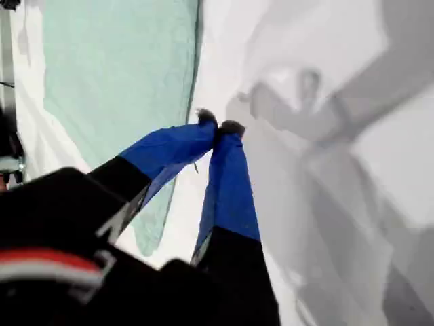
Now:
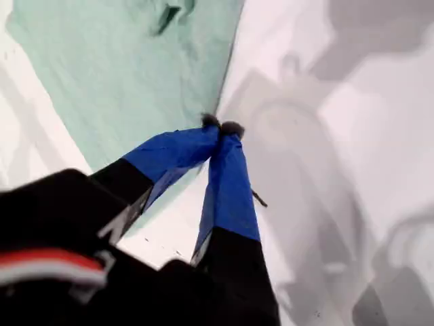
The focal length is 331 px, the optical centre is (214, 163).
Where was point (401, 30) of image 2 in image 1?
out of view
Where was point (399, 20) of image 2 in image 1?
out of view
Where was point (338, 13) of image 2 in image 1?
out of view
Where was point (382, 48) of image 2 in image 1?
out of view
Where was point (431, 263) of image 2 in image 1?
out of view
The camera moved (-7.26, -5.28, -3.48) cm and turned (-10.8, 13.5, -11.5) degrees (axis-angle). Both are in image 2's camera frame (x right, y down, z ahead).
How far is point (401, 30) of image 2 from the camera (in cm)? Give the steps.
In image 1: out of view, so can't triangulate
Depth ~ 19.0 cm
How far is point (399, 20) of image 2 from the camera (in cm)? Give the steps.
In image 1: out of view, so can't triangulate
Depth ~ 19.0 cm
